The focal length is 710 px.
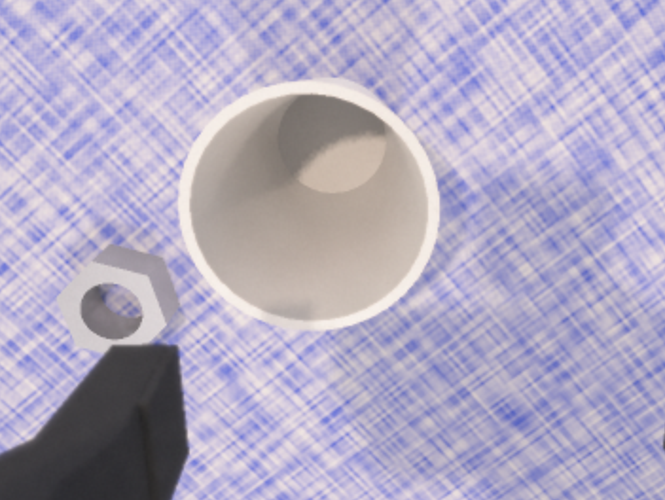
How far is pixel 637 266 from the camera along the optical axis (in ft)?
0.960

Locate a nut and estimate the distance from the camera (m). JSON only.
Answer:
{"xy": [103, 321], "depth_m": 0.305}

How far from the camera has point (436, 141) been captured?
28.0cm

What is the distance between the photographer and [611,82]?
267mm

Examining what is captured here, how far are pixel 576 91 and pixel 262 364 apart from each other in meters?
0.177

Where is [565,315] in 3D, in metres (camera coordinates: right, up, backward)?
(0.102, -0.029, -0.303)

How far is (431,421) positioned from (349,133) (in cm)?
13.9

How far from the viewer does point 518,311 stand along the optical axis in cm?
30.3

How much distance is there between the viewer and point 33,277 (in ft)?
1.022

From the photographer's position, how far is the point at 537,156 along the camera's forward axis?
0.915 ft

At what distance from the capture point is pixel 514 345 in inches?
12.17

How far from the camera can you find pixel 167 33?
0.892 ft

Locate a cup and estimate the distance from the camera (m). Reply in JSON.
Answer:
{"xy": [309, 205], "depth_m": 0.271}

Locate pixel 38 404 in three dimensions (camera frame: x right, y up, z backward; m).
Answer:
(-0.131, -0.069, -0.333)
